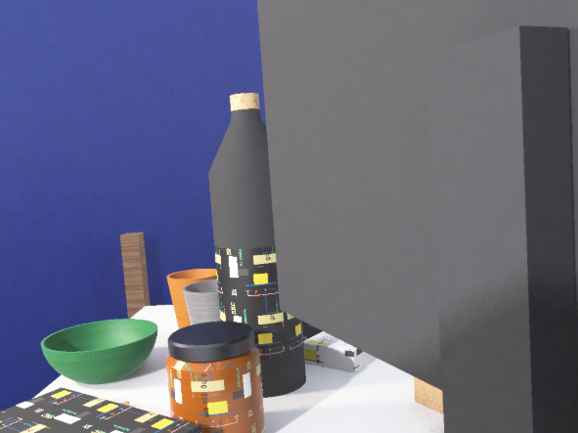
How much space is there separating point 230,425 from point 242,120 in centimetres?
29.5

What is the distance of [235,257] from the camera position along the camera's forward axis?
577 mm

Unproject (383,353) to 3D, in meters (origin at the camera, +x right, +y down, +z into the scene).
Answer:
(0.062, 0.089, 0.376)

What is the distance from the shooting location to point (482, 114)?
23.9cm

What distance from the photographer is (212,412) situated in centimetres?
46.4

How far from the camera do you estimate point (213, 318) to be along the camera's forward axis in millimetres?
685

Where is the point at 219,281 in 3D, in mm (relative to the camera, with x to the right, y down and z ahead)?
(-73, 69, 600)

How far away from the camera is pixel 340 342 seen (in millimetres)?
667

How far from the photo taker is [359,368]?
2.119 feet

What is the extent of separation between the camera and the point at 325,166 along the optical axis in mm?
424

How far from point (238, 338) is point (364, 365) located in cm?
23.0

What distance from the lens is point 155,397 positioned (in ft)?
1.99

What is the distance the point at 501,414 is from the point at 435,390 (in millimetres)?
293

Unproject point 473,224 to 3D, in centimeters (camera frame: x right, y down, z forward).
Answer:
(8.0, 0.3, 25.1)

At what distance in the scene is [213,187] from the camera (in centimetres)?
58.7
